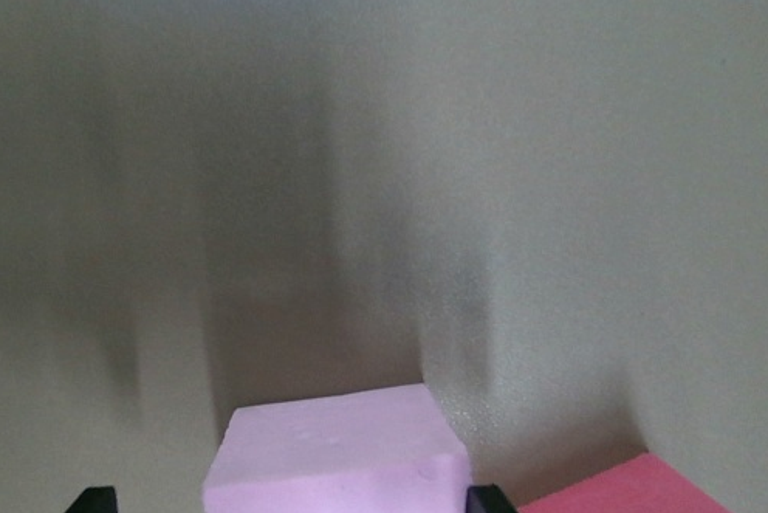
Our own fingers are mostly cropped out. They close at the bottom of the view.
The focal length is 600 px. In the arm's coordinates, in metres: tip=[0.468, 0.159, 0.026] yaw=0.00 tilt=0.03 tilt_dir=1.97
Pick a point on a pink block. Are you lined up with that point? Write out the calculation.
Pink block: pixel (336, 495)
Spot straight below the gripper: (295, 491)
Gap right in the picture ≈ 0.012 m
Gap up in the picture ≈ 0.014 m
Picture right, in the arm's axes = (cos(yaw), sin(yaw)) = (cos(0.00), sin(0.00)) = (1.000, 0.000)
Picture up, in the arm's axes = (-sin(yaw), cos(yaw)) = (0.000, 1.000)
Move = gap right * picture right + gap up * picture up = 0.012 * (1.000, 0.000) + 0.014 * (0.000, 1.000) = (0.012, 0.014) m
Goal = tip + move = (0.468, 0.159) + (0.012, 0.014) = (0.480, 0.173) m
Distance to move = sqrt(0.012^2 + 0.014^2) = 0.018 m
Lined up (within 0.02 m)? 0.018 < 0.02, so yes
